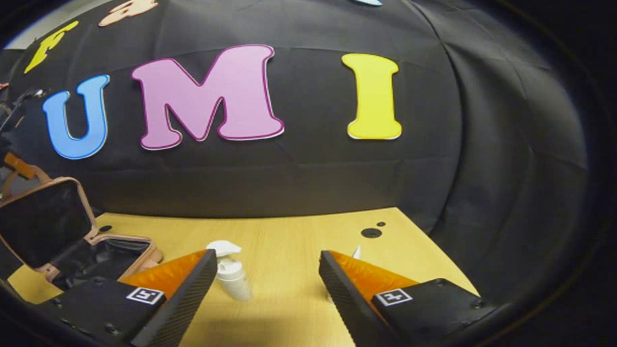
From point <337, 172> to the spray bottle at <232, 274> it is 39 centimetres.
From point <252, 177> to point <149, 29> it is 58 centimetres.
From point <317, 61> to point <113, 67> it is 57 centimetres.
